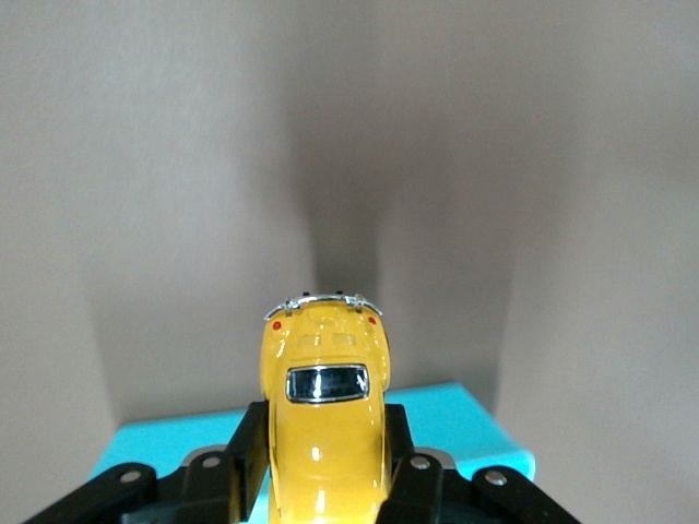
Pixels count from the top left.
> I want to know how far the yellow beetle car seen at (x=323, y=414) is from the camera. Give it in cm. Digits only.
13.1
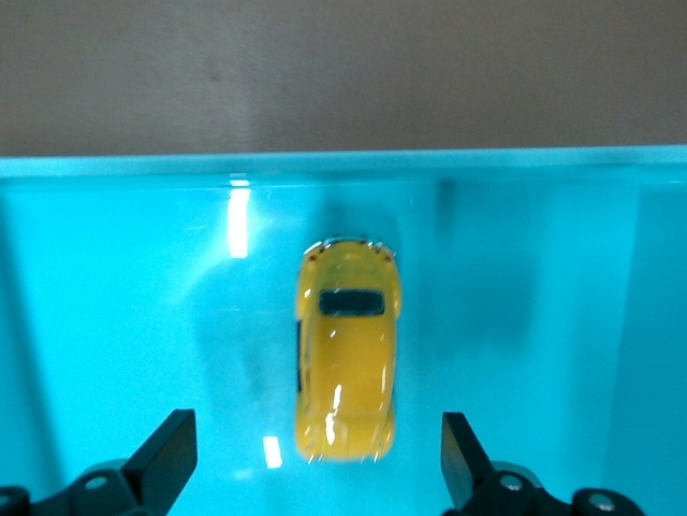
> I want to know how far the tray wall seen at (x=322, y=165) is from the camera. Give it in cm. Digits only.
17.9
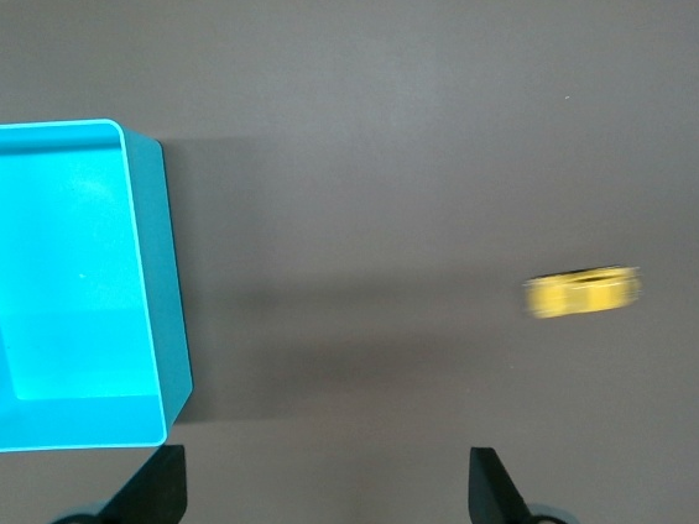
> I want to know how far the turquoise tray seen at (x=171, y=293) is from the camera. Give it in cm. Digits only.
52.9
